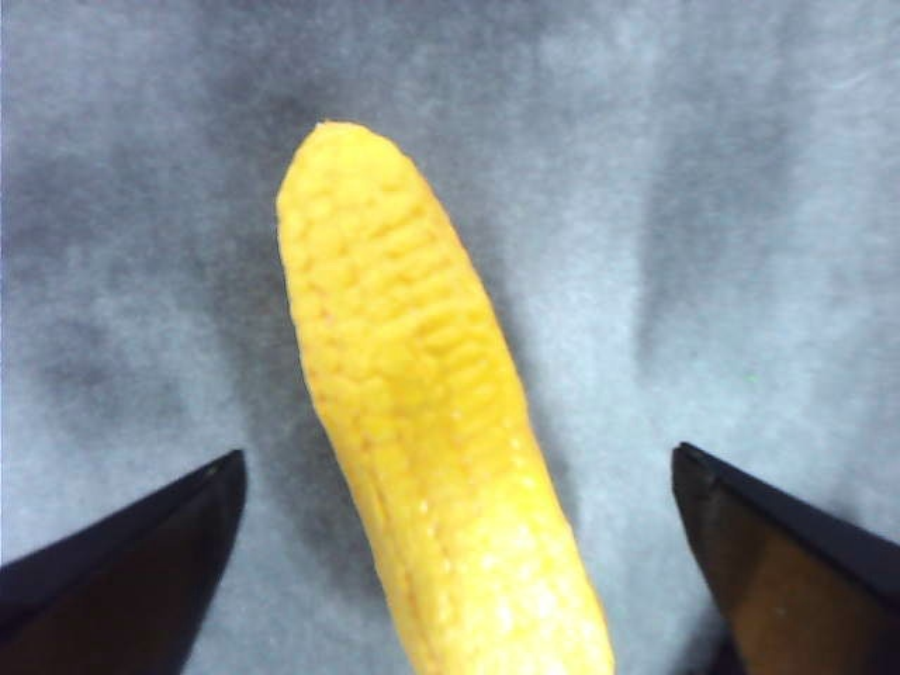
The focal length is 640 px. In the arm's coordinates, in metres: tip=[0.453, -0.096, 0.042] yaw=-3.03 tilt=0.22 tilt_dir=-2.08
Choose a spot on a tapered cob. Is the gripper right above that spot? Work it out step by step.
Tapered cob: at (423, 423)
Going straight down, the gripper lands at: (445, 423)
Gap right in the image ≈ -0.008 m
Gap up in the image ≈ 0.013 m
Image right, in the arm's axes = (cos(yaw), sin(yaw)) = (cos(-3.03), sin(-3.03)) = (-0.994, -0.111)
Image up, in the arm's axes = (-sin(yaw), cos(yaw)) = (0.111, -0.994)
Move = gap right * image right + gap up * image up = -0.008 * (-0.994, -0.111) + 0.013 * (0.111, -0.994) = (0.009, -0.012) m
Goal = tip + move = (0.453, -0.096) + (0.009, -0.012) = (0.462, -0.108) m
Length of the move = sqrt(0.009^2 + (-0.012)^2) = 0.015 m
Lined up (within 0.02 m)? 0.015 < 0.02, so yes
